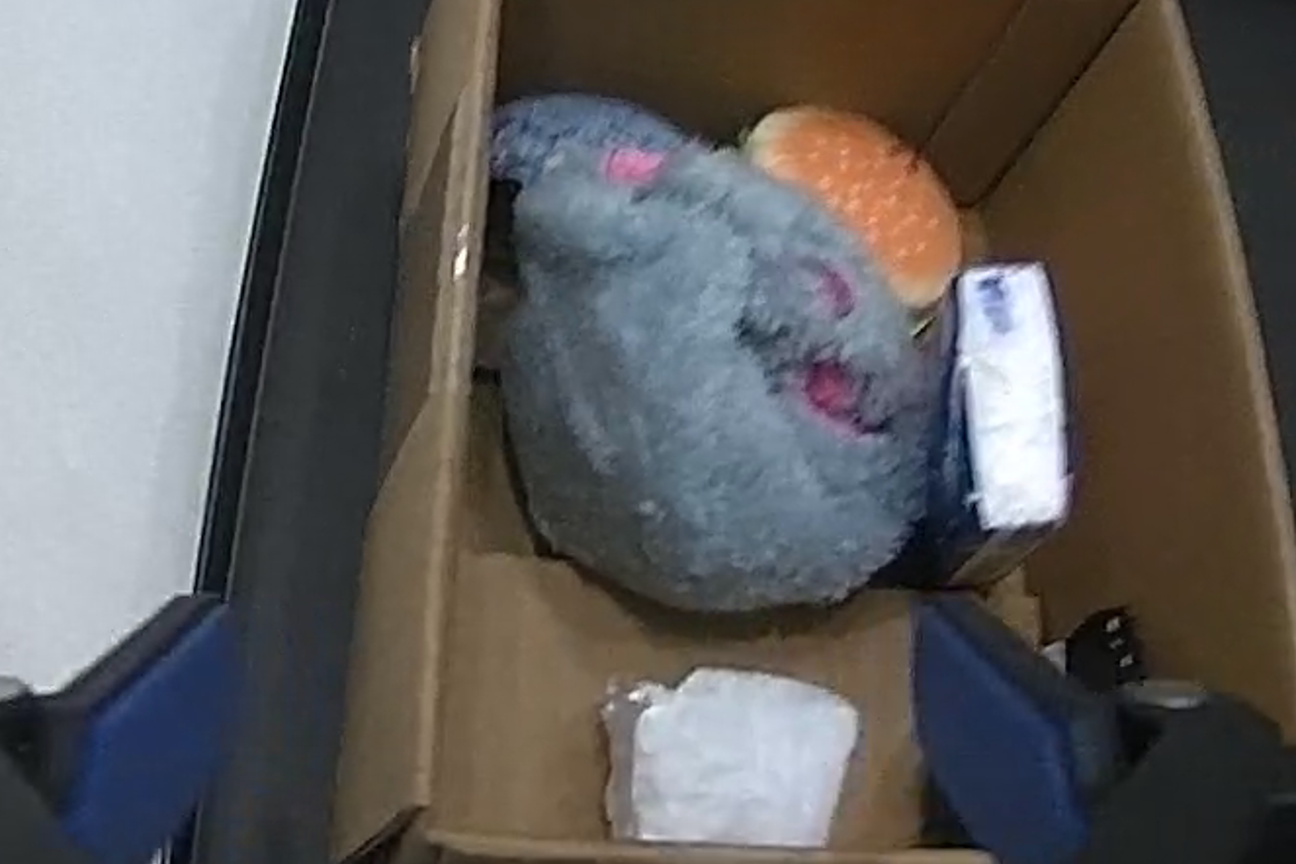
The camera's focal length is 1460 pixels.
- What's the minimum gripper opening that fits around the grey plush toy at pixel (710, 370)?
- 77 millimetres
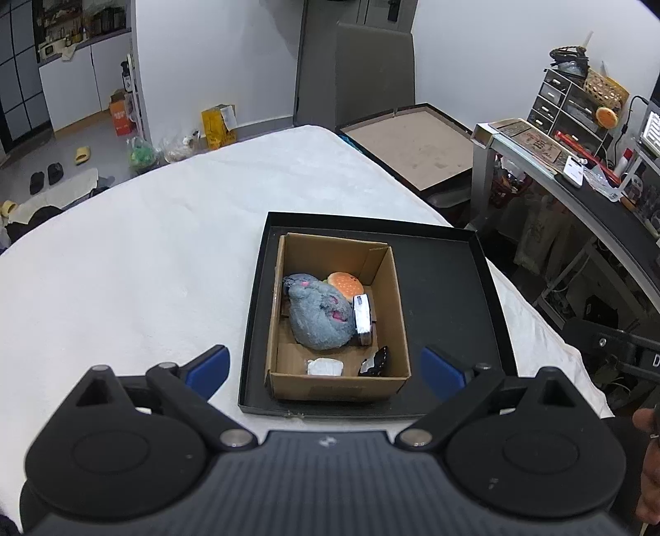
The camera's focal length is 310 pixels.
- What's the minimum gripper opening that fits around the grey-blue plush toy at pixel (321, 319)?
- 78 millimetres
